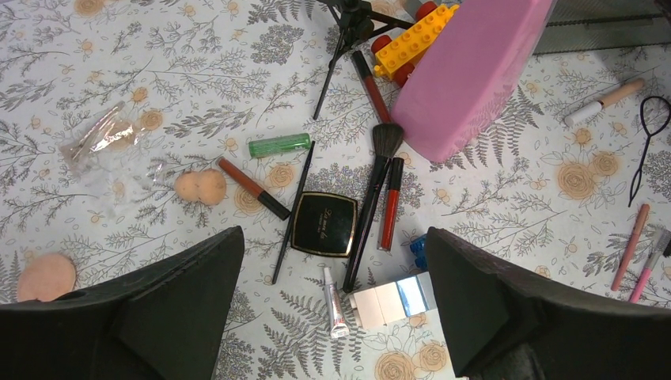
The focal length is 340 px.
1. does the black-handled brush near 372,198 sit further than 200 millimeters away from the lens
Yes or no?
Yes.
2. does the spot at pixel 167,77 sit further than 200 millimeters away from the lens
Yes or no?
Yes.
3. does the translucent green tube near 279,145 sit further than 300 millimeters away from the lens
Yes or no?
Yes.
4. does the floral-printed worktop near 119,64 sit further than 300 millimeters away from the lens
Yes or no?
Yes.
5. does the smooth pink cone near 467,70 sit further than 600 millimeters away from the lens
Yes or no?
No.
6. does the studded yellow block near 411,39 sit further than 920 millimeters away from the lens
Yes or no?
No.
7. What distance is the black square compact near 322,223 from the camera at, in millimetres?
355 millimeters.
8. Report the depth value at the spot at pixel 276,274. I need it in millimetres.
360 millimeters.
